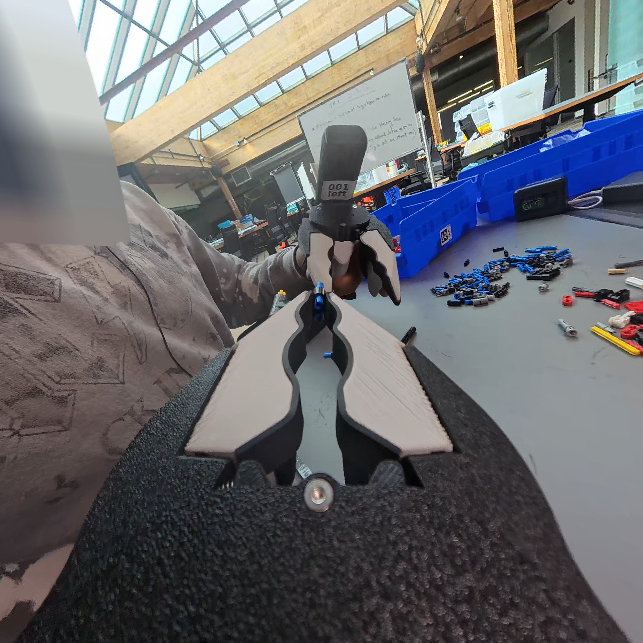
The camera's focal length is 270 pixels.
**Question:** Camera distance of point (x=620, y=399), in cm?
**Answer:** Estimated at 17.7 cm.

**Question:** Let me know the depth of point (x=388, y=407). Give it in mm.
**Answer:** Estimated at 74 mm.

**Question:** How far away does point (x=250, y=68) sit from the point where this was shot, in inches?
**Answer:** Depth: 170.9 in.

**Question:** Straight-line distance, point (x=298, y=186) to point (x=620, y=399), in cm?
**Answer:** Roughly 263.5 cm.

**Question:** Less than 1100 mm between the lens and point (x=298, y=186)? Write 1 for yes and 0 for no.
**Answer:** 0

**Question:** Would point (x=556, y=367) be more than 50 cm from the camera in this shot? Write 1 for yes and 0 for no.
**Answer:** 0

